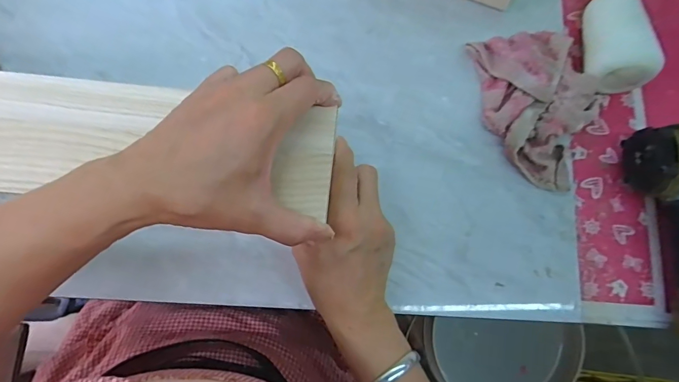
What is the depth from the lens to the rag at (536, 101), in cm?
40.3
